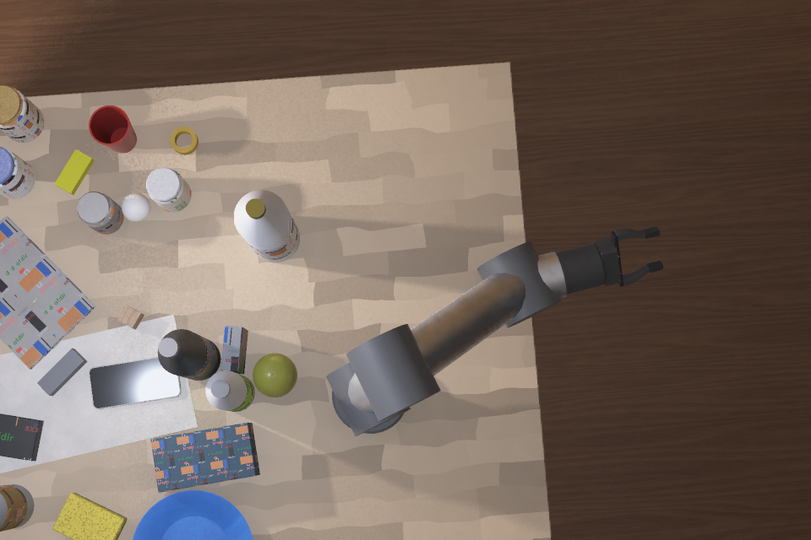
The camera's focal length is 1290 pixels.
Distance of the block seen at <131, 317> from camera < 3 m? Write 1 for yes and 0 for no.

1

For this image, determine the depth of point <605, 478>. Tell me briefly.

Around 3.01 m.

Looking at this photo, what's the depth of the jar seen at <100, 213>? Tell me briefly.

Approximately 2.21 m.

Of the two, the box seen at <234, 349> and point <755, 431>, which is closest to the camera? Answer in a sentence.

The box seen at <234, 349> is closest.

